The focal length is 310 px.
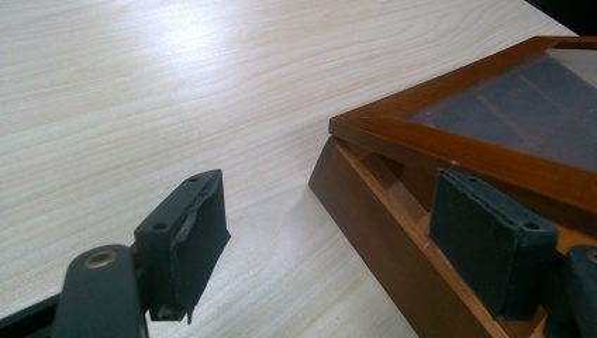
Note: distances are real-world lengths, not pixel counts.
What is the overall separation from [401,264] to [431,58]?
10.26 inches

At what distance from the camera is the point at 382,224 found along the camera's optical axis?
160 mm

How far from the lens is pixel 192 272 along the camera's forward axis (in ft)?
0.231

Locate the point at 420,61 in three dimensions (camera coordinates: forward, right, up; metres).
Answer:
(0.325, 0.132, 0.115)

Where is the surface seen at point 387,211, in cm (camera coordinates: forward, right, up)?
(15.4, 4.6, -2.2)

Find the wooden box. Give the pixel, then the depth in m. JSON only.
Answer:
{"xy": [380, 233], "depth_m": 0.164}

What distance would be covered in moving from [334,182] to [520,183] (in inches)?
3.91

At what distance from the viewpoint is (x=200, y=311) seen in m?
0.153

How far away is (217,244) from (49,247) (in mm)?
127

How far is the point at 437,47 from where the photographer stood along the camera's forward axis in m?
0.349

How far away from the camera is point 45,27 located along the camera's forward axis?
0.237 metres

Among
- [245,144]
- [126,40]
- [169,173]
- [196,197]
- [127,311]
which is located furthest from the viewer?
[126,40]

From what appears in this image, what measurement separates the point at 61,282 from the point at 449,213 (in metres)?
0.175

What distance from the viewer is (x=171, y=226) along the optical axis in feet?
0.206

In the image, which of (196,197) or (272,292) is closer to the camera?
(196,197)

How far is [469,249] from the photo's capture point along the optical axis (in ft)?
0.266

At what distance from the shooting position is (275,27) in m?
0.301

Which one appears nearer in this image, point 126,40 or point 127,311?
point 127,311
